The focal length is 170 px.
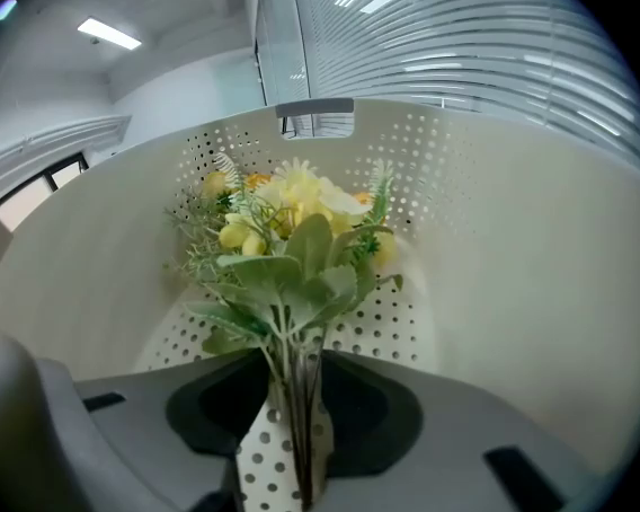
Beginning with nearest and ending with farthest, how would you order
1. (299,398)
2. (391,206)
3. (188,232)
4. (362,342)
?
(299,398)
(362,342)
(188,232)
(391,206)

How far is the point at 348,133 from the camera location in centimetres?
14.1

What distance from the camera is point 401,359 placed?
10.4cm

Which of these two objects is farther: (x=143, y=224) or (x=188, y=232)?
(x=188, y=232)

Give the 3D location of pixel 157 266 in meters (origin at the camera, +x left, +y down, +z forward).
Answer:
(0.141, 0.007, 0.110)

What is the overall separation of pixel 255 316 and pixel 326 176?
0.147m

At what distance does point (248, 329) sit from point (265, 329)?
0.035 ft

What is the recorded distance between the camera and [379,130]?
0.438 feet

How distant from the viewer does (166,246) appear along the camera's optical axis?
0.386 ft

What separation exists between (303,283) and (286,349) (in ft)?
0.132

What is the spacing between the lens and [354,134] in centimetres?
14.0

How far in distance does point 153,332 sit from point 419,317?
0.234 meters

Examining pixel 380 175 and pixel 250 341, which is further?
pixel 380 175

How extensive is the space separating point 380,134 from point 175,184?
191mm

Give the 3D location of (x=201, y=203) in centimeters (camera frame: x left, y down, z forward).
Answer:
(11.9, -5.6, 14.6)

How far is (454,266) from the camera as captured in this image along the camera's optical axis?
106 mm

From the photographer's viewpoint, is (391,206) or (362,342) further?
(391,206)

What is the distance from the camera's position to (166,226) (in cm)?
11.6

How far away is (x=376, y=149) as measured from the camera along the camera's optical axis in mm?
144

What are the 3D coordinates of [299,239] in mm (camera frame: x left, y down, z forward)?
(11, -8, 87)

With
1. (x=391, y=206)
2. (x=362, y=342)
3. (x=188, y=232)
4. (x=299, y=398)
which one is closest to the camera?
(x=299, y=398)

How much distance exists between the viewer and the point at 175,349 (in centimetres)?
10.3

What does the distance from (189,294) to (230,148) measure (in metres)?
0.165
